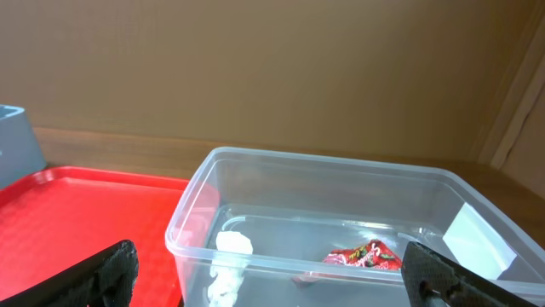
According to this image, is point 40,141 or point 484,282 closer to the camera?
point 484,282

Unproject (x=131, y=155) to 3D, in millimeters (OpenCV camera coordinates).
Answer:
(-267, 6, 531)

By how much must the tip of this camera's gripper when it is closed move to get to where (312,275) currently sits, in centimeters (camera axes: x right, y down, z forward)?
(3.0, 5.3, 10.3)

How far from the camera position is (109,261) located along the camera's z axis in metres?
0.079

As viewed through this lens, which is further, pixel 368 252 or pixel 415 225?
pixel 415 225

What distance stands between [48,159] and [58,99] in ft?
0.558

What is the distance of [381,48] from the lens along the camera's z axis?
530 millimetres

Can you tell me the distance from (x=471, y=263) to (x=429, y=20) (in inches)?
16.75

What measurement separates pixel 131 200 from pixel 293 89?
0.361 meters

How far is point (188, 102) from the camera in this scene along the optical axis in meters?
0.588

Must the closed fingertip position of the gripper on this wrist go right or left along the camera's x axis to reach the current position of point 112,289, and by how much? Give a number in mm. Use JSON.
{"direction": "left", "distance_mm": 46}

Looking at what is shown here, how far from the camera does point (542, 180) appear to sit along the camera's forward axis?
1.581 feet

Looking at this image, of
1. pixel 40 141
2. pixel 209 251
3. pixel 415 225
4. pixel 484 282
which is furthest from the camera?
pixel 40 141

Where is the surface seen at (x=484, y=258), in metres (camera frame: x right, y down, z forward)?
(0.223, 0.110, 0.284)

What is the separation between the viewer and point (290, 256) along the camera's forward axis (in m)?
0.330

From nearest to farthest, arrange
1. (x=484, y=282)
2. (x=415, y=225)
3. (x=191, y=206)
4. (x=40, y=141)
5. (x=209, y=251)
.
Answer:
(x=484, y=282)
(x=209, y=251)
(x=191, y=206)
(x=415, y=225)
(x=40, y=141)

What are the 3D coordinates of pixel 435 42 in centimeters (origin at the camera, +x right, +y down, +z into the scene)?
(31.5, -21.0, 52.2)

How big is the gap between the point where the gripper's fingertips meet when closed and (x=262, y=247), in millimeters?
259

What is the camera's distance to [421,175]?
0.346m

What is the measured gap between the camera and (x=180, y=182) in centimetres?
43.6

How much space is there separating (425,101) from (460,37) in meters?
0.130

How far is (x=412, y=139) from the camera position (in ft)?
1.996

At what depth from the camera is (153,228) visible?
358 millimetres

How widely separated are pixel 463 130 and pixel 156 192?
63.1 cm

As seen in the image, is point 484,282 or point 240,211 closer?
point 484,282

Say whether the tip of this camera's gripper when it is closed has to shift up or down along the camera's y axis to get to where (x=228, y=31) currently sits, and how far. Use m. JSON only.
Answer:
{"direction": "up", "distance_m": 0.266}

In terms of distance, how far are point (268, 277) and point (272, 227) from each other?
0.548 feet
